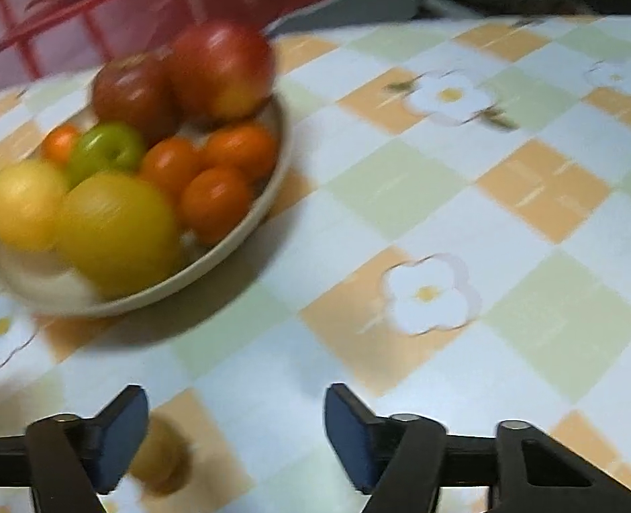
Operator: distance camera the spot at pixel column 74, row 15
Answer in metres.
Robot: The depth is 0.72 m.
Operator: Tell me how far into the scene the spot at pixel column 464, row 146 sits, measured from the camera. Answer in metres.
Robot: Approximately 0.26 m.
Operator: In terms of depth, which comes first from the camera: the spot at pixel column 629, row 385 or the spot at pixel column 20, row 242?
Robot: The spot at pixel column 629, row 385, I think.
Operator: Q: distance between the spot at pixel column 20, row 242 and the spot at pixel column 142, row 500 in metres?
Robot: Roughly 0.16 m in a straight line.
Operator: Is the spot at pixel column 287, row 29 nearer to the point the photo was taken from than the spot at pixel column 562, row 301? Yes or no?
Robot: No
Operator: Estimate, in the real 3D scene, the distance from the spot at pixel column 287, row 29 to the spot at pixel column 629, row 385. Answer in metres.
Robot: It comes to 1.00 m.
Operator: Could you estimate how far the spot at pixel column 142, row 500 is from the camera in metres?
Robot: Roughly 0.18 m.
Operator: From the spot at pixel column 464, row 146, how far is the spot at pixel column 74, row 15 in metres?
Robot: Straight line: 0.76 m.
